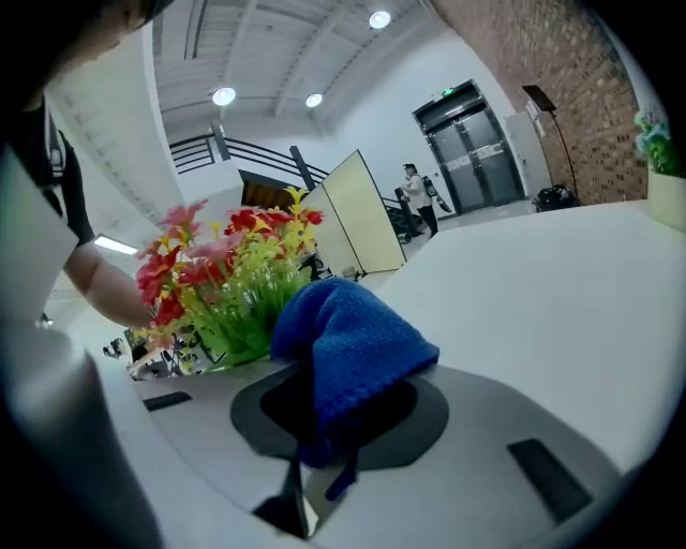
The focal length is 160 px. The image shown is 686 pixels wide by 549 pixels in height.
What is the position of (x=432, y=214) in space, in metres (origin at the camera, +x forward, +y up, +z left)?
(2.906, 1.147, -1.780)

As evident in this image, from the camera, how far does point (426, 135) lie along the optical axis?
3.38 m

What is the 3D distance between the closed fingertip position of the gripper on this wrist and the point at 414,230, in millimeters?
4256

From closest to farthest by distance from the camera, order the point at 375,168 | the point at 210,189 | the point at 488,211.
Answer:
the point at 210,189
the point at 488,211
the point at 375,168

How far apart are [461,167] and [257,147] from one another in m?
5.20

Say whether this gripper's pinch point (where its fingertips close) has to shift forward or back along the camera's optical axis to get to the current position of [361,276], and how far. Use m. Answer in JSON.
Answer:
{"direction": "forward", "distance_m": 2.900}

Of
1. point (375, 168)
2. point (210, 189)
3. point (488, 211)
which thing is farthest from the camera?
point (375, 168)

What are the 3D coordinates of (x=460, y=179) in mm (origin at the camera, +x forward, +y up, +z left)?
(3518, 2548, -3209)

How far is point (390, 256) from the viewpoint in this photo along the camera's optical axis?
2399mm

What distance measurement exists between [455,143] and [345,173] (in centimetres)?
364.1

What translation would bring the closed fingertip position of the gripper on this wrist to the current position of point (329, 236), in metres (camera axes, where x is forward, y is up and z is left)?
(2.975, 0.747, 0.265)

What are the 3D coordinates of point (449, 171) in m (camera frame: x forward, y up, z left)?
(3.598, 2.821, -2.953)

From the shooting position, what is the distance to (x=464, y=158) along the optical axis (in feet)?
10.33

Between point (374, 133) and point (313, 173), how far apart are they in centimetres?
269.6

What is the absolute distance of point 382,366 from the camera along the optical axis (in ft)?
0.22

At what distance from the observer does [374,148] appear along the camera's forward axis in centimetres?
449.5

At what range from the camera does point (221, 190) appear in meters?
2.32

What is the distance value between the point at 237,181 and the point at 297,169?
5.122 ft

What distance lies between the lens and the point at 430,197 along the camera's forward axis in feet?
9.07

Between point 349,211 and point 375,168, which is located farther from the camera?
point 375,168

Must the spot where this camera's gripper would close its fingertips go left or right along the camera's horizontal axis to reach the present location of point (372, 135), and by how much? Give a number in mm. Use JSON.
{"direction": "right", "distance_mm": 944}

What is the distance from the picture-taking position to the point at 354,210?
242.8 cm

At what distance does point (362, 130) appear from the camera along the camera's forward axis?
4379 mm

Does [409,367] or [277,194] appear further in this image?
[277,194]

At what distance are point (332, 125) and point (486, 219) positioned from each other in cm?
605.8

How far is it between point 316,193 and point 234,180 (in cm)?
160.6

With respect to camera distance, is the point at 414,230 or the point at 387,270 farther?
the point at 414,230
